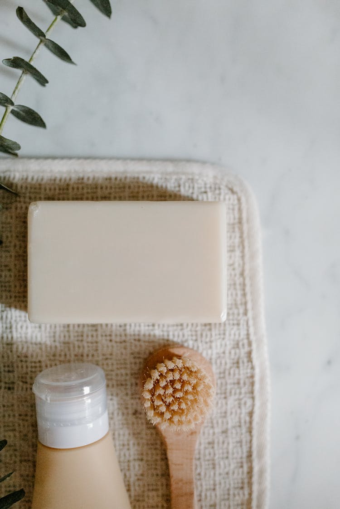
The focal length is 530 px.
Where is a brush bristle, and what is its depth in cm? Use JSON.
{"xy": [177, 394], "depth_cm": 22.9}
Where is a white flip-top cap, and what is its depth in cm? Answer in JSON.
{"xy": [71, 405], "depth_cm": 21.7}
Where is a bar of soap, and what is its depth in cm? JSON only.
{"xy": [126, 262], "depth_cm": 23.0}
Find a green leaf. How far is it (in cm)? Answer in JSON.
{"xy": [27, 115], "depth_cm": 22.7}
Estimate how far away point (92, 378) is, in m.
0.230
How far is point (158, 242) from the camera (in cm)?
22.9
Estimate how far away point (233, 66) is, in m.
0.254
